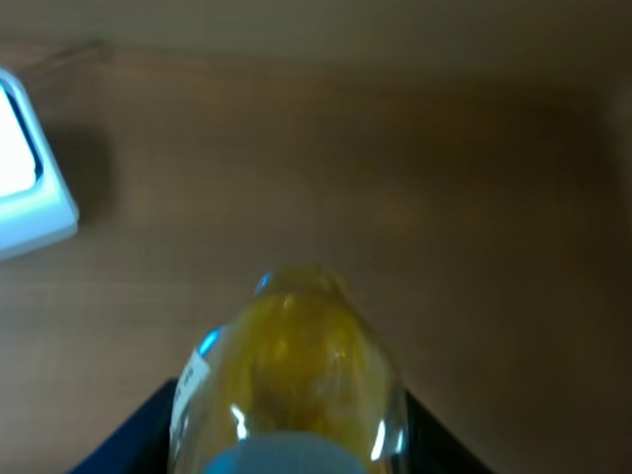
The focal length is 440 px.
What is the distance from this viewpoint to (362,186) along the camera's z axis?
0.482m

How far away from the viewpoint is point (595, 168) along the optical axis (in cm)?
58.3

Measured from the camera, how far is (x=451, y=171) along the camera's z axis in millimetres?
519

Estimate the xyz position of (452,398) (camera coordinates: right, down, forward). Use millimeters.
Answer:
(136, 161, 452)

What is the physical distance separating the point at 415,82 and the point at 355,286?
0.854 ft

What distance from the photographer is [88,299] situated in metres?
0.377

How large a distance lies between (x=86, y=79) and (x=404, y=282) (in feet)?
1.253

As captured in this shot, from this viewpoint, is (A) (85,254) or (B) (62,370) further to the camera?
(A) (85,254)

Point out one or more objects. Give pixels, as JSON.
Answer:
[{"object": "bottle", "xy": [290, 383]}]

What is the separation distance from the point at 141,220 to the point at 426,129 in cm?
33.4

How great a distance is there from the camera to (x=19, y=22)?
405mm

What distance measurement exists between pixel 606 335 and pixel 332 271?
0.332 m

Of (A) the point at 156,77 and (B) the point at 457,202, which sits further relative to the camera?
(B) the point at 457,202

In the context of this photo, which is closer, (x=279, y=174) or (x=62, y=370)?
(x=62, y=370)

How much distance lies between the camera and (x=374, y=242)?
0.470m

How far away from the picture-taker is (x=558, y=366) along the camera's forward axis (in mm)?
496

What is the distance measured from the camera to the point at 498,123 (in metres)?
0.556

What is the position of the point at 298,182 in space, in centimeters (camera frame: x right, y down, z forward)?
(-1.9, -5.7, 46.2)
